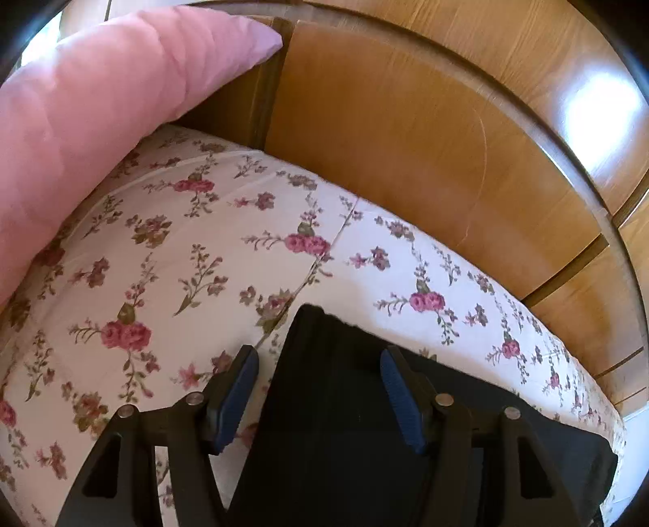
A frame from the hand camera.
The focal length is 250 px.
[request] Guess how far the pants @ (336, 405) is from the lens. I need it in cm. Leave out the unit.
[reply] 11.9
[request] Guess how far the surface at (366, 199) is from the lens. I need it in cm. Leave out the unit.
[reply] 25.9
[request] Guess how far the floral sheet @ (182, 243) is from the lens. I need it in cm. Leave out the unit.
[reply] 14.8
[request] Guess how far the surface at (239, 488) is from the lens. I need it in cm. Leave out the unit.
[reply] 8.2
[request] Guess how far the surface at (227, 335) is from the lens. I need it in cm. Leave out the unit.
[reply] 12.8
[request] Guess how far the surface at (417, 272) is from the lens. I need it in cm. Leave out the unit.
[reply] 19.2
